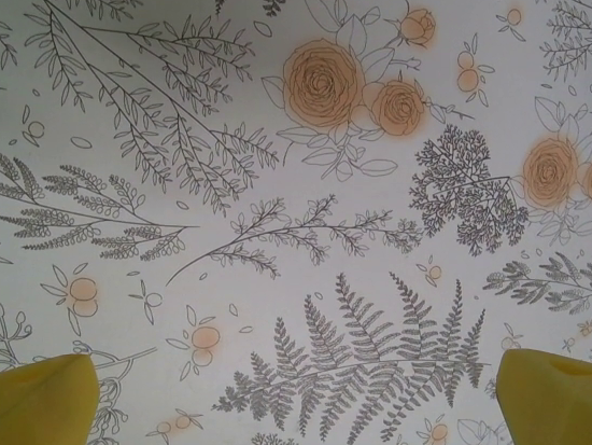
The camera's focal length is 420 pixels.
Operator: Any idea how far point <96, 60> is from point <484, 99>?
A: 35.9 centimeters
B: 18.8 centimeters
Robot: B
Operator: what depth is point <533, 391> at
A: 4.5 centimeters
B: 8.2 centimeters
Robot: B
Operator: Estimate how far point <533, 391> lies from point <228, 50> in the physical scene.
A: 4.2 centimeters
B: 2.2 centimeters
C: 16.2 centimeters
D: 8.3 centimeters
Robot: C
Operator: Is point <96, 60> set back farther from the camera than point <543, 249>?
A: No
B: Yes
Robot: A
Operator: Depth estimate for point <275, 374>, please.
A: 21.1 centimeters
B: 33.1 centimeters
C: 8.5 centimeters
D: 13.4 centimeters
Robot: A
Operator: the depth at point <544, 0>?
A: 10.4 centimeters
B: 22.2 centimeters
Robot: B
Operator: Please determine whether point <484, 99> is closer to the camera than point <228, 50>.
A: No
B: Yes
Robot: A
